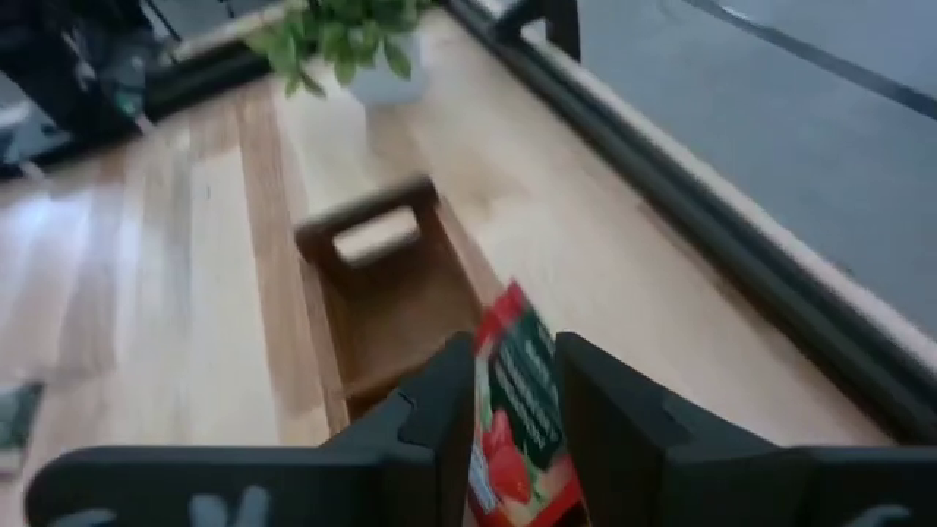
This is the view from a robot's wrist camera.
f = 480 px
Operator: The wooden tray @ (x=396, y=299) left of the jaws? (yes/no)
Robot: Yes
Operator: Express, in the camera's frame, the shift needed to bring the wooden tray @ (x=396, y=299) to the location of the red strawberry sachet @ (x=521, y=475): left/right, up/down, forward/back. I need it in cm. A rough figure will do.
Robot: Right: 6 cm, down: 5 cm, back: 11 cm
